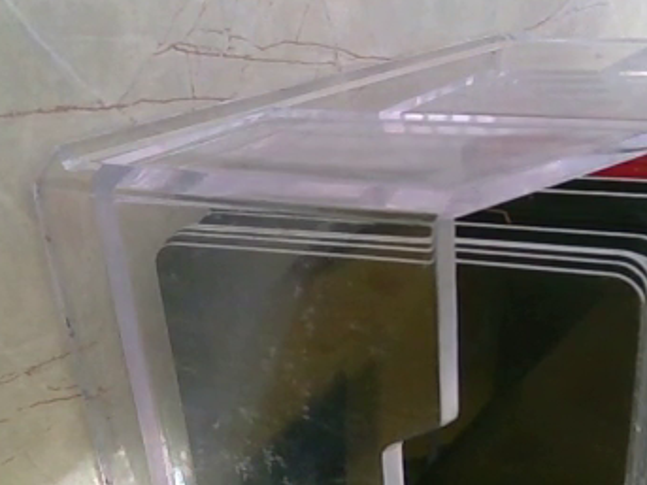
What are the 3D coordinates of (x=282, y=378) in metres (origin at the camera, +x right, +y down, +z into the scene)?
(-0.005, 0.016, 0.087)

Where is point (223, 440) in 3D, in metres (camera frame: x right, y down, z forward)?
(-0.013, 0.026, 0.096)

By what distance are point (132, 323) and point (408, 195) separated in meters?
0.042

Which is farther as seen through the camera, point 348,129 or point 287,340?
point 348,129

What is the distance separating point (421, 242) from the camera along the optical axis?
0.249 ft

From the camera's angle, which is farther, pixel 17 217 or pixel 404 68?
pixel 404 68

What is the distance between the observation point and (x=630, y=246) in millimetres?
77

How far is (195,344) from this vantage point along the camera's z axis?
0.094 meters

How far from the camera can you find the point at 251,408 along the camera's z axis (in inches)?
3.57

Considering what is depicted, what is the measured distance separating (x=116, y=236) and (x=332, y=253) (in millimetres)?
30

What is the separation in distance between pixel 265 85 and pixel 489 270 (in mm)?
46

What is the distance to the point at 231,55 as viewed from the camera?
10.1 centimetres

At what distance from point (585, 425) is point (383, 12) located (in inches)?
2.82

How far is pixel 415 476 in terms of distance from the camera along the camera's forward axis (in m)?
0.089

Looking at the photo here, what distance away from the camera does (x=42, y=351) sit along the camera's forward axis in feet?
0.298

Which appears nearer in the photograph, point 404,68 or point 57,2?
point 57,2

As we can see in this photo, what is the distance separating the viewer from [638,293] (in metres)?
0.072

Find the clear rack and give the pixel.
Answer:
(470, 131)
